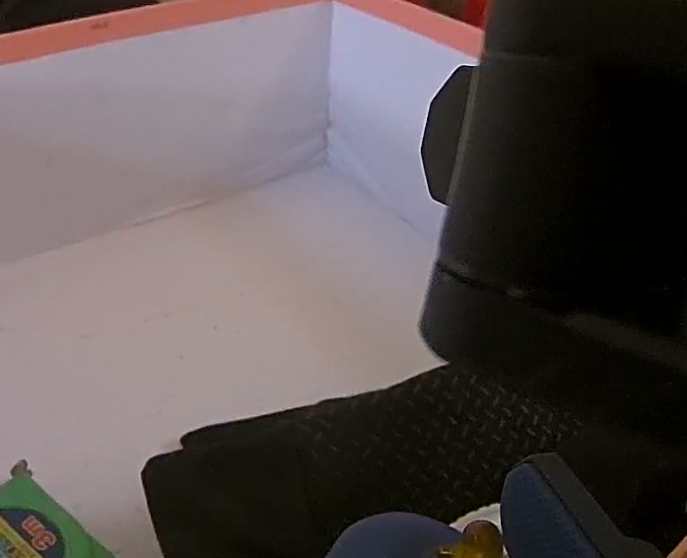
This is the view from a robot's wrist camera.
[request] Estimate depth: the spot at pixel (106, 210).
[reply] 36 cm
[request] Do you think the spot at pixel (253, 11) or the spot at pixel (102, 506) is closer to the camera?
[reply] The spot at pixel (102, 506)
[request] quick check: the spot at pixel (521, 552) or the spot at pixel (47, 323) closer to cam?
[reply] The spot at pixel (521, 552)
[request] If I drew a straight line from the spot at pixel (521, 552) to the spot at pixel (126, 169), how long would it be?
[reply] 30 cm
[request] how far is the spot at pixel (300, 89) from the spot at pixel (47, 323) in real life
[reply] 19 cm
[request] Measure how far the spot at pixel (102, 506) and the spot at pixel (106, 210) are from each other.
[reply] 18 cm
[request] From this vantage point, how far off is the spot at pixel (126, 169)?
[reply] 35 cm
[request] I want to know how far the spot at pixel (300, 89) is from the camera.
[reply] 39 cm
